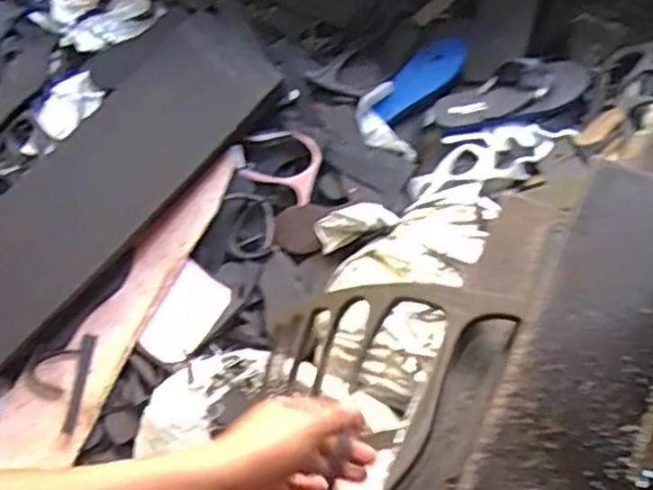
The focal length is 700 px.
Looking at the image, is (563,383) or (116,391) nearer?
(563,383)

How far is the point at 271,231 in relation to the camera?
4.268 ft

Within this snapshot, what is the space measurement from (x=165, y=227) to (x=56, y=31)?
0.53 m

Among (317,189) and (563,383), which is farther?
(317,189)

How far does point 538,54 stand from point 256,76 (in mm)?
512

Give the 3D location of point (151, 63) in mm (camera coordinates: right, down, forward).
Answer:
(-340, -353, 1352)

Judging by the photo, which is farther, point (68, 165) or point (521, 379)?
point (68, 165)

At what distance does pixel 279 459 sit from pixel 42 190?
3.518 ft

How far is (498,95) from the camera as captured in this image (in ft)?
4.08

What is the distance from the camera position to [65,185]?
4.454 ft

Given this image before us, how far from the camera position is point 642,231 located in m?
0.47

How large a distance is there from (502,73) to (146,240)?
718 millimetres

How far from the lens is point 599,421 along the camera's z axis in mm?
427

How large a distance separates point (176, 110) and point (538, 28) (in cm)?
67.7

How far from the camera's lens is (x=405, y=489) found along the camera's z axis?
1.650 feet

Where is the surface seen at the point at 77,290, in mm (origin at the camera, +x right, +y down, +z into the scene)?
(-465, 85, 1297)

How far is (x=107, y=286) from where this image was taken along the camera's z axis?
4.238 feet

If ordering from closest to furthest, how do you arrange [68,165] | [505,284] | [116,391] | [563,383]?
[563,383]
[505,284]
[116,391]
[68,165]

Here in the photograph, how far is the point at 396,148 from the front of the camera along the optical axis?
1.26m

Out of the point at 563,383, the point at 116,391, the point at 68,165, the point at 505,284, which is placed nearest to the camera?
the point at 563,383

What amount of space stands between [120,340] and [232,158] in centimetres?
39.4

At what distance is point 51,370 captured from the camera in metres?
1.26

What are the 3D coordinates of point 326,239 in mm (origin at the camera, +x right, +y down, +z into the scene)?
(0, -11, 1245)
